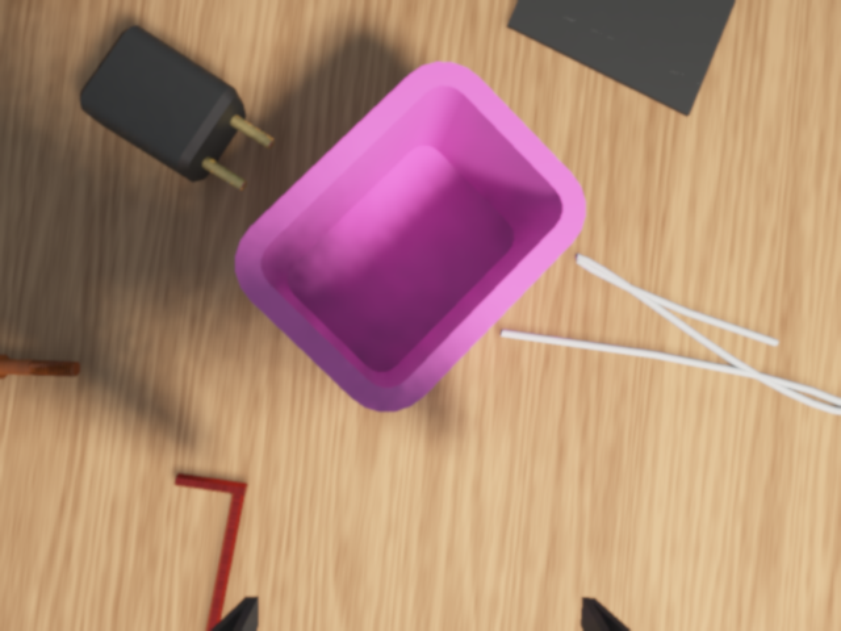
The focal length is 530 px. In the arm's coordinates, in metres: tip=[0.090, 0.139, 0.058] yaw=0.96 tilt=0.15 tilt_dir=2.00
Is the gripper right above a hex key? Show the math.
Hex key: pixel (229, 534)
Where the gripper would land: (405, 529)
Gap right in the picture ≈ -0.067 m
Gap up in the picture ≈ 0.002 m
Picture right, in the arm's axes = (cos(yaw), sin(yaw)) = (cos(0.96), sin(0.96)) = (0.574, 0.819)
Picture up, in the arm's axes = (-sin(yaw), cos(yaw)) = (-0.819, 0.574)
Move = gap right × picture right + gap up × picture up = -0.067 × (0.574, 0.819) + 0.002 × (-0.819, 0.574) = (-0.040, -0.054) m
Target = tip + move = (0.090, 0.139) + (-0.040, -0.054) = (0.050, 0.085) m
Length of the move = √((-0.040)² + (-0.054)²) = 0.067 m
Lined up (within 0.02 m)? 0.067 ≥ 0.02, so no
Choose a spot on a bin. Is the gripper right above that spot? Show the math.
Bin: pixel (411, 237)
Where the gripper would land: (405, 529)
Gap right in the picture ≈ 0.001 m
Gap up in the picture ≈ 0.118 m
Picture right, in the arm's axes = (cos(yaw), sin(yaw)) = (cos(0.96), sin(0.96)) = (0.574, 0.819)
Picture up, in the arm's axes = (-sin(yaw), cos(yaw)) = (-0.819, 0.574)
Move = gap right × picture right + gap up × picture up = 0.001 × (0.574, 0.819) + 0.118 × (-0.819, 0.574) = (-0.096, 0.069) m
Target = tip + move = (0.090, 0.139) + (-0.096, 0.069) = (-0.006, 0.208) m
Length of the move = √((-0.096)² + 0.069²) = 0.118 m
Lined up (within 0.02 m)? 0.118 ≥ 0.02, so no
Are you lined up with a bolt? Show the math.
Bolt: pixel (37, 367)
Where the gripper would land: (405, 529)
Gap right in the picture ≈ -0.137 m
Gap up in the picture ≈ 0.065 m
Picture right, in the arm's axes = (cos(yaw), sin(yaw)) = (cos(0.96), sin(0.96)) = (0.574, 0.819)
Picture up, in the arm's axes = (-sin(yaw), cos(yaw)) = (-0.819, 0.574)
Move = gap right × picture right + gap up × picture up = -0.137 × (0.574, 0.819) + 0.065 × (-0.819, 0.574) = (-0.132, -0.075) m
Target = tip + move = (0.090, 0.139) + (-0.132, -0.075) = (-0.042, 0.064) m
Length of the move = √((-0.132)² + (-0.075)²) = 0.152 m
Lined up (within 0.02 m)? 0.152 ≥ 0.02, so no
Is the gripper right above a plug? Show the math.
Plug: pixel (167, 107)
Where the gripper would land: (405, 529)
Gap right in the picture ≈ -0.087 m
Gap up in the picture ≈ 0.157 m
Picture right, in the arm's axes = (cos(yaw), sin(yaw)) = (cos(0.96), sin(0.96)) = (0.574, 0.819)
Picture up, in the arm's axes = (-sin(yaw), cos(yaw)) = (-0.819, 0.574)
Move = gap right × picture right + gap up × picture up = -0.087 × (0.574, 0.819) + 0.157 × (-0.819, 0.574) = (-0.179, 0.019) m
Target = tip + move = (0.090, 0.139) + (-0.179, 0.019) = (-0.089, 0.158) m
Length of the move = √((-0.179)² + 0.019²) = 0.180 m
Lined up (within 0.02 m)? 0.180 ≥ 0.02, so no
